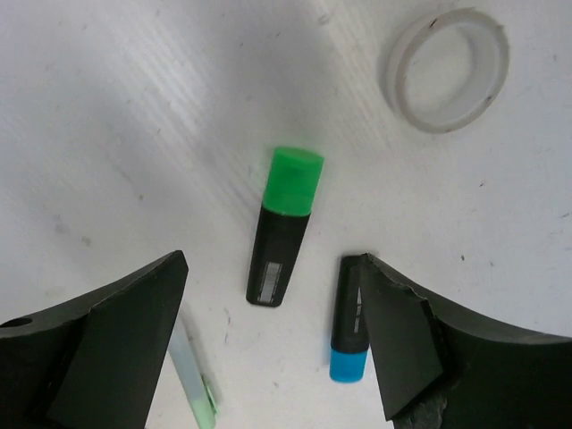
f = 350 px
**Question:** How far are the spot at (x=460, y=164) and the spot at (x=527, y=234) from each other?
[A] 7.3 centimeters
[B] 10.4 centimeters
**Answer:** [A]

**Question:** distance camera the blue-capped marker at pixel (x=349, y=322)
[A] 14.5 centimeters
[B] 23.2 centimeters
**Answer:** [B]

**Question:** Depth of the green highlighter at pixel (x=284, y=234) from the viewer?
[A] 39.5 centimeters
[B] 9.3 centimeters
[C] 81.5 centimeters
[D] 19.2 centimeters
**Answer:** [D]

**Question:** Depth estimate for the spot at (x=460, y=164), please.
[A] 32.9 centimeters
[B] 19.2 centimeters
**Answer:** [B]

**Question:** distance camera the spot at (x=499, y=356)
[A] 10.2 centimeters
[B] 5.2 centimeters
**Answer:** [B]

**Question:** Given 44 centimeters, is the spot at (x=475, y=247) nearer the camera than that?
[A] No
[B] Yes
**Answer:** [B]

